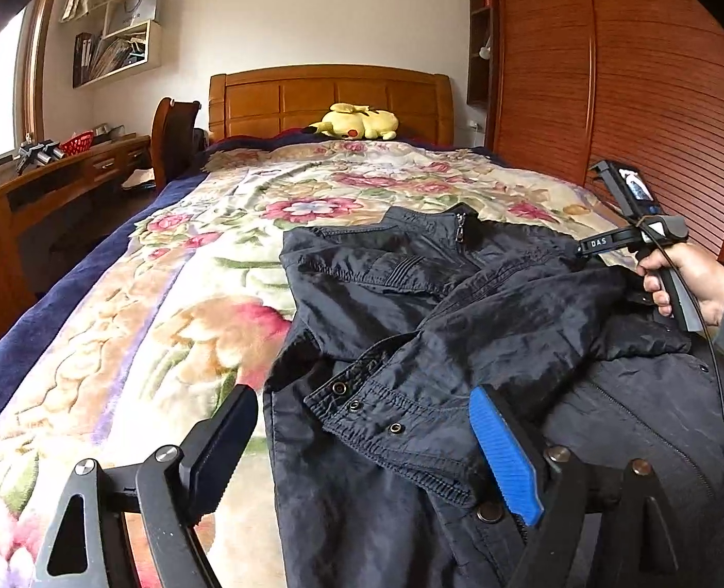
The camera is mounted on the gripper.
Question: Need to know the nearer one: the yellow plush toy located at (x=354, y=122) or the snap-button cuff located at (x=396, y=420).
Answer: The snap-button cuff.

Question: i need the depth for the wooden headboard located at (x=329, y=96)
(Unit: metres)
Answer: About 1.504 metres.

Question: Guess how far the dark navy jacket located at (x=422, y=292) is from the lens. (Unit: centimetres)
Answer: About 31.2 centimetres.

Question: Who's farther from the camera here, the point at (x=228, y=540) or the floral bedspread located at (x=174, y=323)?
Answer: The floral bedspread located at (x=174, y=323).

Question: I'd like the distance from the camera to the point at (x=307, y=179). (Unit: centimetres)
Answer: About 88.4 centimetres.

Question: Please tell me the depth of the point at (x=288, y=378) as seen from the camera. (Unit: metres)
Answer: About 0.224 metres.

